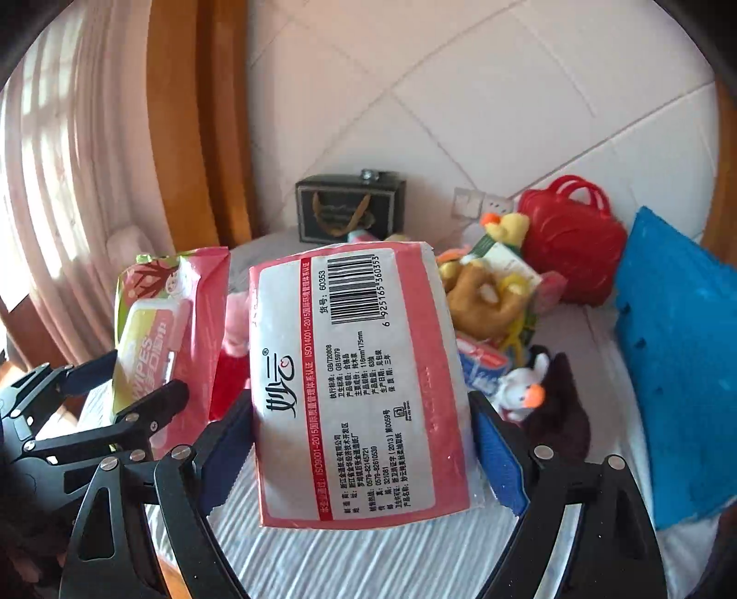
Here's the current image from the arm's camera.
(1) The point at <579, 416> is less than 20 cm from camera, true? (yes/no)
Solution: no
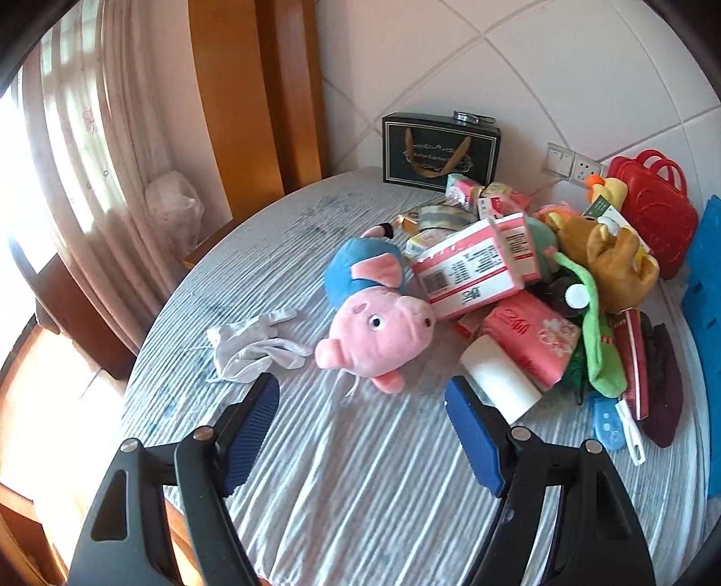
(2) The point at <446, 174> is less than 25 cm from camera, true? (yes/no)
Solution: no
